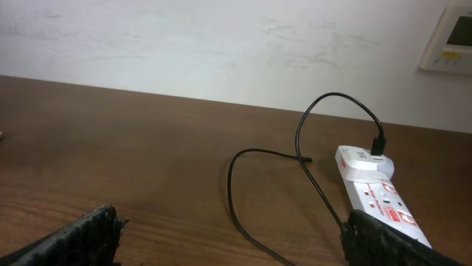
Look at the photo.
fingertip-to-white adapter near 366,170 lateral offset (centimeters) ... right 18.6
forward gap from fingertips along the gripper's pointing direction to the white adapter near 366,170 (centimeters) ... 21.4
